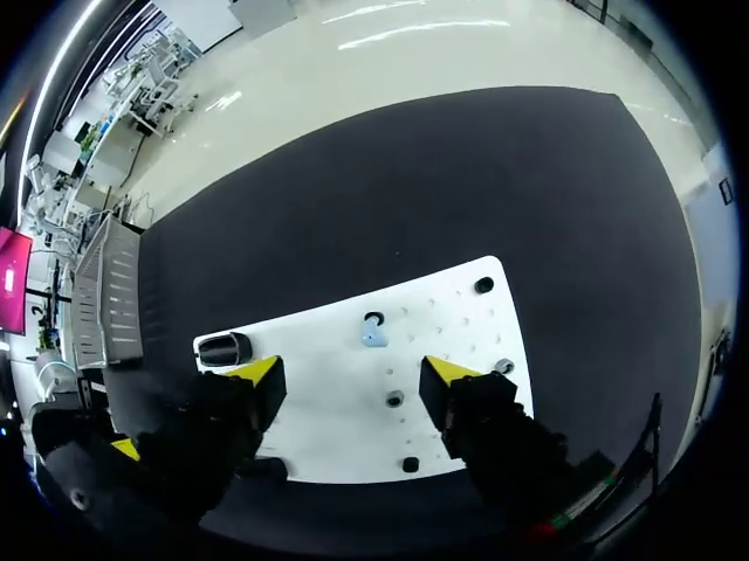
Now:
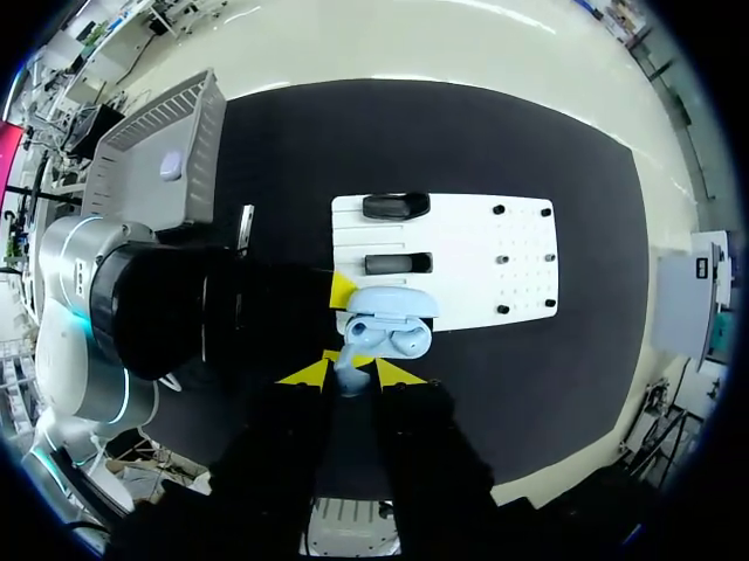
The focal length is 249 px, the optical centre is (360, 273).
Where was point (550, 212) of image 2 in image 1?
[495, 278]
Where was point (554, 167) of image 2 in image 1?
[495, 186]
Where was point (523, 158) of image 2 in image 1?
[427, 198]
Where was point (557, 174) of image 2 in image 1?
[504, 196]
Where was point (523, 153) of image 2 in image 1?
[427, 189]
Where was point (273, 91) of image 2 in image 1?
[162, 220]
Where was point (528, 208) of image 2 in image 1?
[446, 290]
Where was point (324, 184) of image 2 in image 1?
[191, 322]
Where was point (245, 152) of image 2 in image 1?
[149, 291]
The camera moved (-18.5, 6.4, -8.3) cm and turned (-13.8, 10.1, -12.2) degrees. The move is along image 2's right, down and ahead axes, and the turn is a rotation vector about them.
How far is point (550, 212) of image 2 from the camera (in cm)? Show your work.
Match in image 1: (495, 278)
Lens distortion: too large to triangulate
Depth ≈ 24.7 cm
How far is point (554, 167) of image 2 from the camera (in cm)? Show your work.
Match in image 1: (495, 186)
Lens distortion: too large to triangulate
Depth ≈ 25.3 cm
